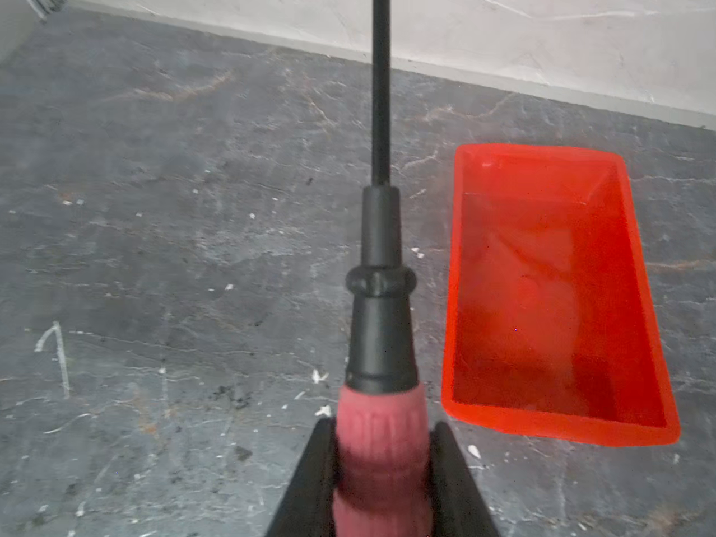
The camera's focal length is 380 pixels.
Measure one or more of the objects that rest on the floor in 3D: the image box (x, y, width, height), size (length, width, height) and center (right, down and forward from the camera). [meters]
1. red plastic bin: [442, 144, 239, 302], [0.198, 0.135, 0.061], [0.137, 0.009, 0.281] m

